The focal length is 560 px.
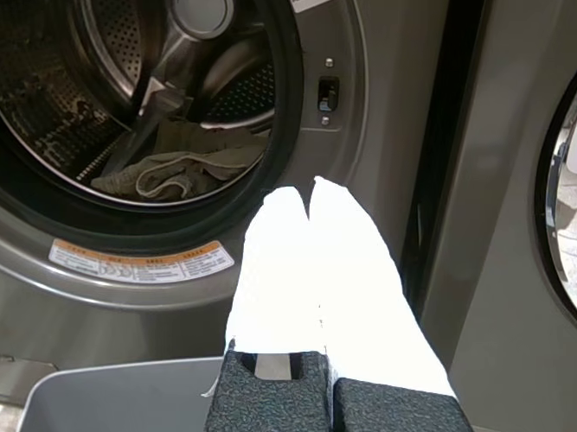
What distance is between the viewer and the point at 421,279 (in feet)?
2.15

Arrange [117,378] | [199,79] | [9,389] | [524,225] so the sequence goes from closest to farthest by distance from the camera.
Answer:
[524,225]
[117,378]
[199,79]
[9,389]

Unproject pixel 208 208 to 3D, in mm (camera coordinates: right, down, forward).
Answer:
(-100, -9, 695)

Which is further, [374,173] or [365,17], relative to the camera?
[374,173]

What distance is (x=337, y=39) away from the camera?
1.729ft

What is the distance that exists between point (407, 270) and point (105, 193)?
411mm

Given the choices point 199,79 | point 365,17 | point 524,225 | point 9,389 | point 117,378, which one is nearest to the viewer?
point 365,17

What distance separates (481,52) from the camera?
1.584 ft

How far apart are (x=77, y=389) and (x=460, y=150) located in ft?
1.58

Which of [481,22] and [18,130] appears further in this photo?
[18,130]

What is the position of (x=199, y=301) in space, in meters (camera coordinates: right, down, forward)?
(-0.108, 0.103, 0.673)

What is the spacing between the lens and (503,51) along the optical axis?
47.0 centimetres

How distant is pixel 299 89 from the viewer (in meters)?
0.56

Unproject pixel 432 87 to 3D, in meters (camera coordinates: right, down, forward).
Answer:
(0.131, -0.119, 0.528)

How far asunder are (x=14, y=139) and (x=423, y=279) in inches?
21.26

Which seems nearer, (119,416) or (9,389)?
(119,416)

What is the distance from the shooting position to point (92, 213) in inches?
28.46

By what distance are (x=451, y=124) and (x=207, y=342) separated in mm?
408

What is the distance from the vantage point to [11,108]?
27.32 inches

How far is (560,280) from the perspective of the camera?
1.862ft

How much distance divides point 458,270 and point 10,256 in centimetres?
53.3

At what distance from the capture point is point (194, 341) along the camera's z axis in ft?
2.42

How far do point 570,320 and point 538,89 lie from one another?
26.6 centimetres
